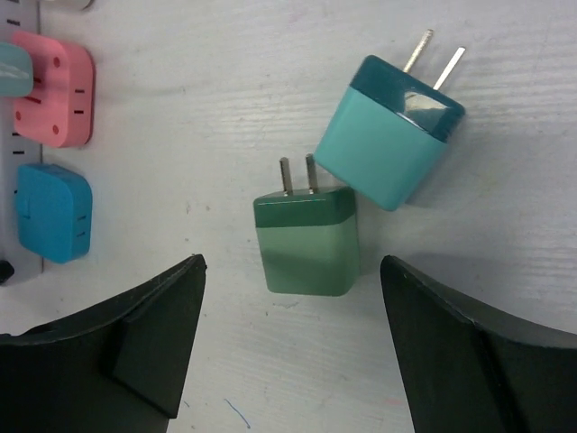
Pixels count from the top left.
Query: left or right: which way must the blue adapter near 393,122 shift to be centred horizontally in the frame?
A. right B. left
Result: B. left
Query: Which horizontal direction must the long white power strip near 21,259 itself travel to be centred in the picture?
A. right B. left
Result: A. right
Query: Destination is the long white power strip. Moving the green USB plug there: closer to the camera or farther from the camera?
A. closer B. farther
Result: B. farther
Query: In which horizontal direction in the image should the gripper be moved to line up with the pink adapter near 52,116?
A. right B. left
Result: B. left
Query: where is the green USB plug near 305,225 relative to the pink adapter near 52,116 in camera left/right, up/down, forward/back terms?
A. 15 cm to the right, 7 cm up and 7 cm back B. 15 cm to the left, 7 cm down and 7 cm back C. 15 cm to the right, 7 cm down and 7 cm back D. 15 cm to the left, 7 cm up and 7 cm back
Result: C. 15 cm to the right, 7 cm down and 7 cm back
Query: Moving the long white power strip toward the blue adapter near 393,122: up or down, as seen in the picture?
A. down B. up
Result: B. up
